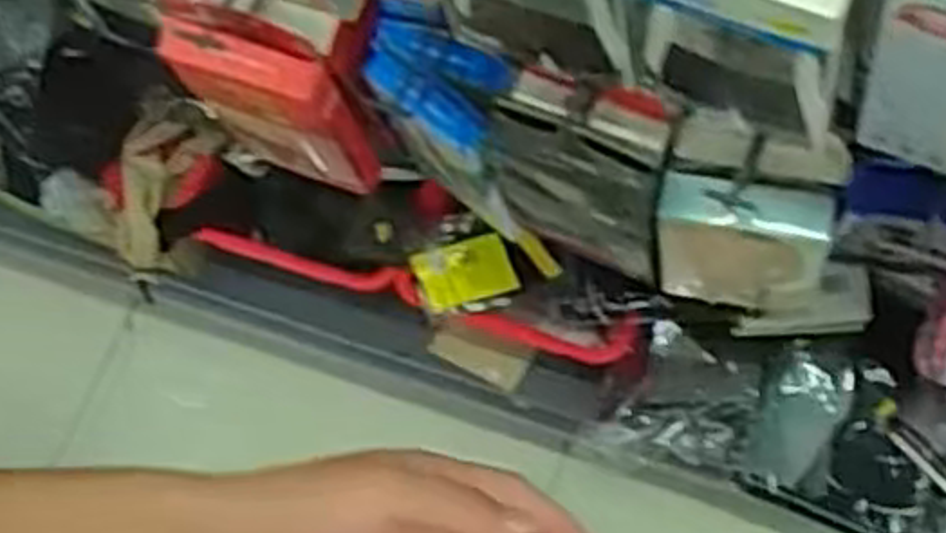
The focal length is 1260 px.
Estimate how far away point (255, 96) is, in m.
1.052
